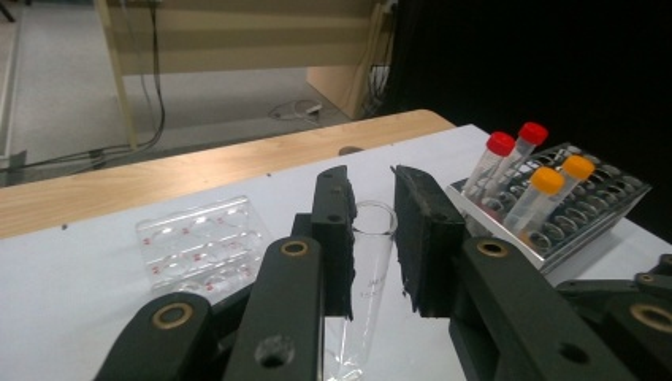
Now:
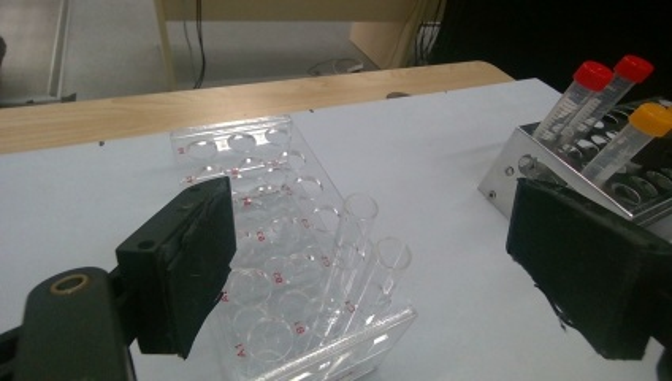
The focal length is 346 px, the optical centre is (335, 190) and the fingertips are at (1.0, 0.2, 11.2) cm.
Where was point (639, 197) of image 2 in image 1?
[549, 242]
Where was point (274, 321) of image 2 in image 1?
out of view
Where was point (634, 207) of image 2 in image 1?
[545, 251]
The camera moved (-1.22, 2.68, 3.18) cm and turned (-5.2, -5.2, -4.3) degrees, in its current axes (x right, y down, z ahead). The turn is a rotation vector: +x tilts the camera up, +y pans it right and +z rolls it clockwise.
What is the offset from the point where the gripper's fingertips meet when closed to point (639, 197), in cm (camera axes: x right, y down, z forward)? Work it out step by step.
In image 1: (549, 242)
Lens distortion: small
Without the rotation = (549, 242) rotated by (5.2, 5.2, 4.3) degrees = (588, 230)
Disparity in x = 588 - 639 = -51 px
Pixels from centre = 588 - 335 = 253 px
Depth = (focal length · move right - pixels from centre · move ahead) / disparity = (346 · (-1.22) - 253 · 3.18) / (-51) = (-422.12 - 804.54) / (-51) = -1226.66 / (-51) = 24.1 cm
Right of the camera ≈ 21.5 cm
Down from the camera ≈ 0.5 cm
From the fingertips = (right, down, depth) - fingertips = (21.5, 0.5, 24.1) - (1.0, 0.2, 11.2) = (20.5, 0.3, 12.9) cm
Between the fingers? no
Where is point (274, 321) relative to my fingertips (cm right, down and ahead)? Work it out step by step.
In image 1: out of view, so can't triangulate
Depth by eye ≈ 14.2 cm
Right of the camera = (x - centre x) · depth / focal length = (274 - 335) · 14.2 / 346 = -2.5 cm
Down from the camera = (y - centre y) · depth / focal length = (321 - 190) · 14.2 / 346 = 5.4 cm
From the fingertips = (right, down, depth) - fingertips = (-2.5, 5.4, 14.2) - (1.0, 0.2, 11.2) = (-3.5, 5.2, 3.0) cm
Between the fingers? no
